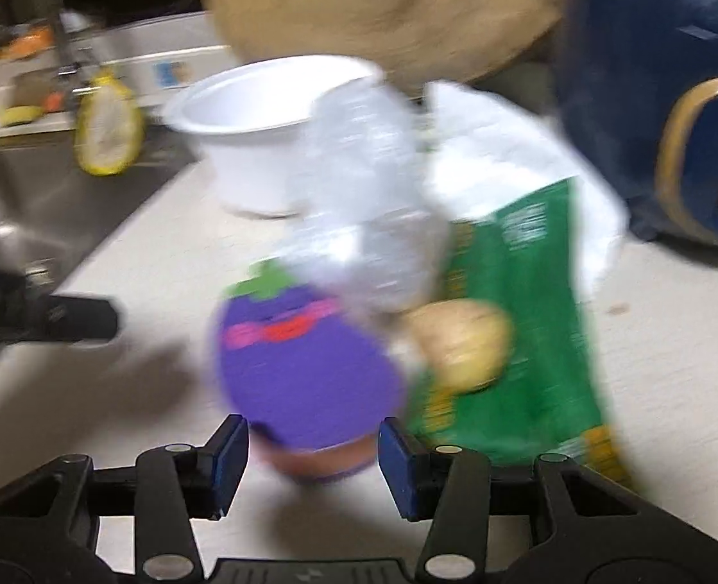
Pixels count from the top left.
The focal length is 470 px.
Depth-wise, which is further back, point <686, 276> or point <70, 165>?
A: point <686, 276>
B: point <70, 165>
B
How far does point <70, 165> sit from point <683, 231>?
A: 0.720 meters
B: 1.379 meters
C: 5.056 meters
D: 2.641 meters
A
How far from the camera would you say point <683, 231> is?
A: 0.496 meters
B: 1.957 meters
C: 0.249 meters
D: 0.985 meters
C
